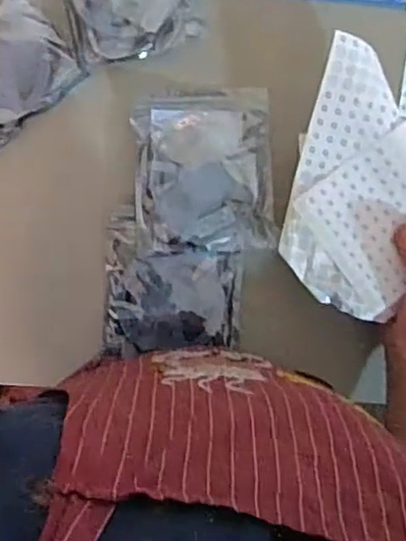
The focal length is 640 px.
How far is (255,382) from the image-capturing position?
399 millimetres

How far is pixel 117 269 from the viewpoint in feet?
1.91

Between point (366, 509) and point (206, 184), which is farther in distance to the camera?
point (206, 184)

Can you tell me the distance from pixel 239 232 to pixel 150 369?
0.683 ft

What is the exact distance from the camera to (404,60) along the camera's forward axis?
623 mm

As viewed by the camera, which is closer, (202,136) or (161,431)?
(161,431)

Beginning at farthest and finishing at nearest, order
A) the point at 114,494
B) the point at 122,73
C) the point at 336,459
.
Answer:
the point at 122,73, the point at 336,459, the point at 114,494

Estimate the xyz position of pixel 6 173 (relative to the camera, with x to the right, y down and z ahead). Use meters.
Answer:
(-0.175, -0.086, 0.561)

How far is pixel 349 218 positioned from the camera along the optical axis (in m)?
0.57

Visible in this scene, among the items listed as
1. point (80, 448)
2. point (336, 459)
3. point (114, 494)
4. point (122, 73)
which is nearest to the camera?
point (114, 494)

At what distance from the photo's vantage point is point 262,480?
30.0 cm

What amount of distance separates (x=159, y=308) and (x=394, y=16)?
0.35 metres

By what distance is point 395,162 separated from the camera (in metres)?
0.56

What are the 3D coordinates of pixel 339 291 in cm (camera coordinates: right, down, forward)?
(12.0, 1.9, 57.2)

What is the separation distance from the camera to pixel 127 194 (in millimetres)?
578

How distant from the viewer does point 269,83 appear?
60.3cm

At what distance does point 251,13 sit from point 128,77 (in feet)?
0.41

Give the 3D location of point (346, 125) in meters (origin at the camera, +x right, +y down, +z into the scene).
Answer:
(0.122, -0.123, 0.558)

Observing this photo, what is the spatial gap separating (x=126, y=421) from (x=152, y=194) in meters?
0.29

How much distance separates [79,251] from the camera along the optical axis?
22.69 inches

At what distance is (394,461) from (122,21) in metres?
0.42

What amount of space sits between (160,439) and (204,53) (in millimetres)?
386
